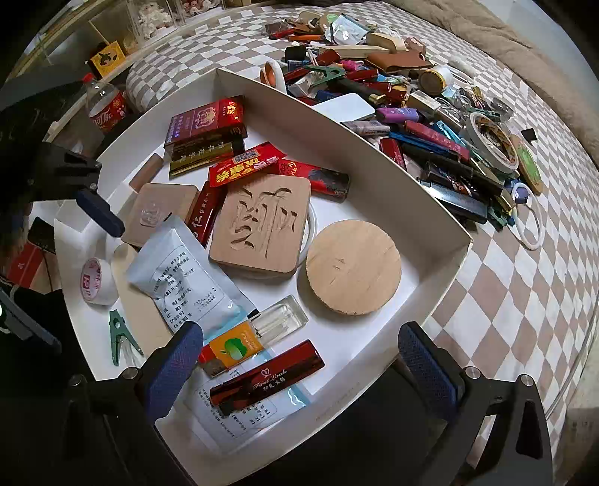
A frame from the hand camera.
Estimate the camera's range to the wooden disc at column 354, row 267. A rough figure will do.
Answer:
roughly 15 centimetres
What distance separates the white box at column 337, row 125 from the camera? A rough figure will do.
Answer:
roughly 15 centimetres
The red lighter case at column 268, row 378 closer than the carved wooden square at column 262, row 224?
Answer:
yes
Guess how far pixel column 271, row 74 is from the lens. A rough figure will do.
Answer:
roughly 20 centimetres
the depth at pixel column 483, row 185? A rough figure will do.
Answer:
roughly 17 centimetres
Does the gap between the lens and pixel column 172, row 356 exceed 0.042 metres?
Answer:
yes
